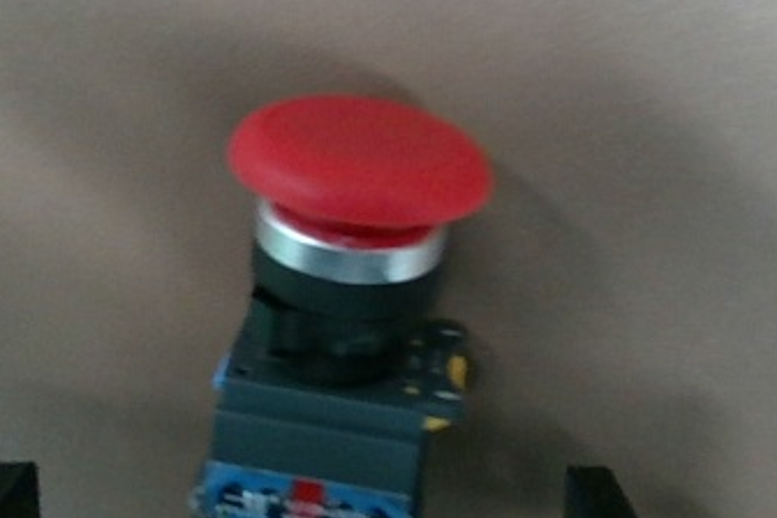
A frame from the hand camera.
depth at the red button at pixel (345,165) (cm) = 12.4
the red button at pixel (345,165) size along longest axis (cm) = 3.8
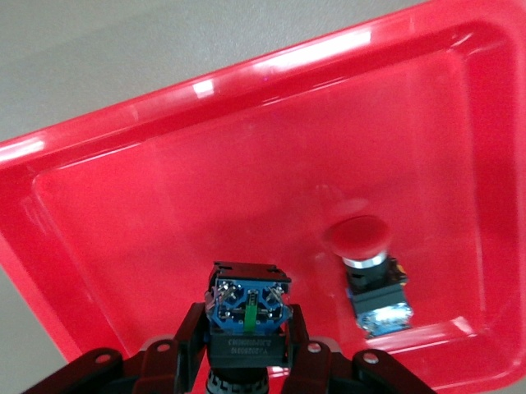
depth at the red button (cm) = 21.6
